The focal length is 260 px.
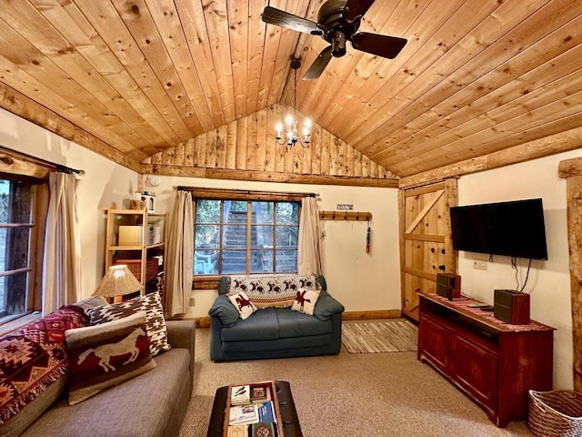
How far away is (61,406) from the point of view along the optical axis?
1466 mm

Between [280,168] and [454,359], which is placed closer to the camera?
[454,359]

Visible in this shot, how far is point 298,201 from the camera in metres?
4.33

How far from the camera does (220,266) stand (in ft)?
13.7

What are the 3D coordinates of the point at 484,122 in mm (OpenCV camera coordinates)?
(1935, -961, 2570)

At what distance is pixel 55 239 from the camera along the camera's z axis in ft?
6.95

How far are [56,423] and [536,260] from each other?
3848 millimetres

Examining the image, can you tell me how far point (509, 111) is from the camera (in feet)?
7.60

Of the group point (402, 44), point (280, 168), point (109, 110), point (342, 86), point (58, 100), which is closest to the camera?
point (402, 44)

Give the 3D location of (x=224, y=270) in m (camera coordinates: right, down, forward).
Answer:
(-1.09, 0.85, 4.19)

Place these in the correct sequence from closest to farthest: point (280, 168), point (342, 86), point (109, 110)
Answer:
point (109, 110)
point (342, 86)
point (280, 168)

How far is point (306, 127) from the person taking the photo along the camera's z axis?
2570 millimetres

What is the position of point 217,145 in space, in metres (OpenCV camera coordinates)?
(-1.15, -1.15, 4.02)

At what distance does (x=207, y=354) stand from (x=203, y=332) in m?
0.70

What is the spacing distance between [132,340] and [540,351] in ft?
10.6

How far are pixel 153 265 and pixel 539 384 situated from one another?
4.18 metres

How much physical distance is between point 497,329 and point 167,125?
3.95m

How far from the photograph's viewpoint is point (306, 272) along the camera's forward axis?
412cm

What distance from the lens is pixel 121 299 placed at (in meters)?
2.89

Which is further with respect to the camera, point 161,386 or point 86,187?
point 86,187

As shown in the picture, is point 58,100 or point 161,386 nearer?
point 161,386

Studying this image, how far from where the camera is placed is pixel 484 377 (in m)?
2.21

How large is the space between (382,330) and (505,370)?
1.93 metres
